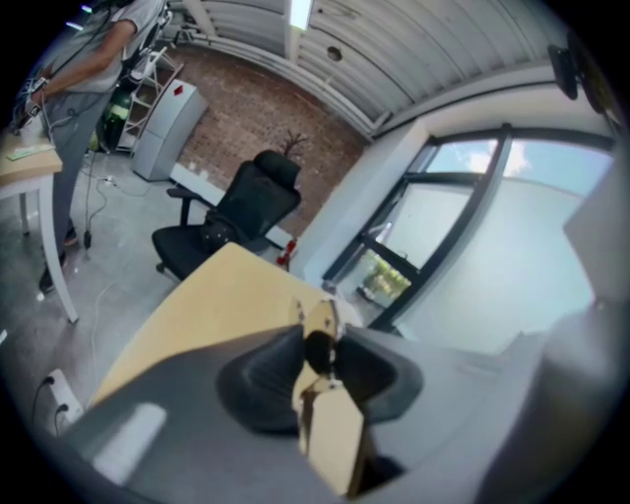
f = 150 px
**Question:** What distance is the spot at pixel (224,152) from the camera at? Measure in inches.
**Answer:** 76.0 inches

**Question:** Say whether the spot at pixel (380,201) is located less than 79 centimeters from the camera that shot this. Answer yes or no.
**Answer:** no

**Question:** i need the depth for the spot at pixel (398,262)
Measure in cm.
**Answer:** 101.1 centimeters

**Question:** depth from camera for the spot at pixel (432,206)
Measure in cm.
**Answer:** 105.5 centimeters

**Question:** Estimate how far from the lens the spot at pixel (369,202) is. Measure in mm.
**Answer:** 1495 millimeters

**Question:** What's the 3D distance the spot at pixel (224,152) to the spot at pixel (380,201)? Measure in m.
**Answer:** 2.490 meters

